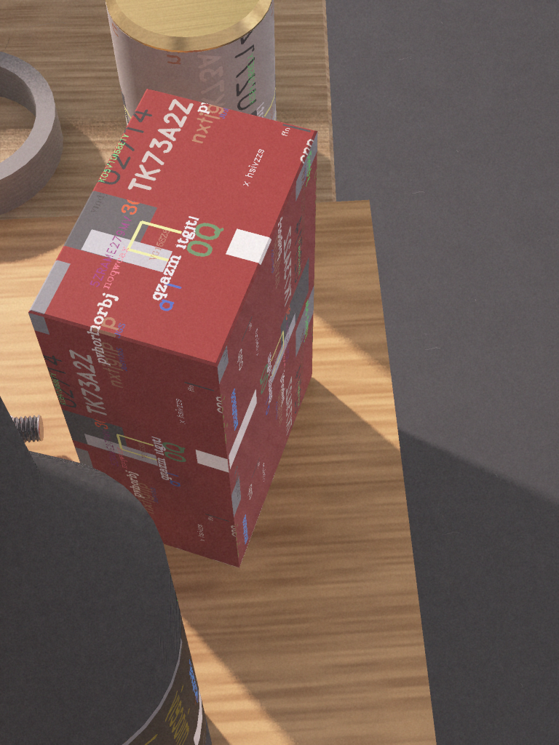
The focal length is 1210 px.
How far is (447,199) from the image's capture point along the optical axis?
1701 mm

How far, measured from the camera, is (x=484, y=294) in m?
1.619

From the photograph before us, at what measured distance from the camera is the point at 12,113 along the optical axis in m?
0.638

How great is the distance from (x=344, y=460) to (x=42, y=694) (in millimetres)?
267

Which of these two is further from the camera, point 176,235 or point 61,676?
point 176,235

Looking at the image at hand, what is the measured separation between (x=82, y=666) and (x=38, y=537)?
0.131 ft

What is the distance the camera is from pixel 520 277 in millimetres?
1632

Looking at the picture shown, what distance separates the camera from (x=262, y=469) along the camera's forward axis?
493mm

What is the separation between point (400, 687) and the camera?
18.89 inches

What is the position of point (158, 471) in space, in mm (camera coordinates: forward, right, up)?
(447, -45, -36)

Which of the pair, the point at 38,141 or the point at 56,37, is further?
the point at 56,37

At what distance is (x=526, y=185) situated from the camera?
1.712 m

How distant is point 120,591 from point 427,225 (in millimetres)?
1438

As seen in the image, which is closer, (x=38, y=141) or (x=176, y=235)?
(x=176, y=235)

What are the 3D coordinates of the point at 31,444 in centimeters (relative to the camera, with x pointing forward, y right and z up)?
(53.7, -11.0, -3.2)

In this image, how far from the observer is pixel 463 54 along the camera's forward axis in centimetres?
184.3

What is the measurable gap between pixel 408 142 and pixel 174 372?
1435 millimetres
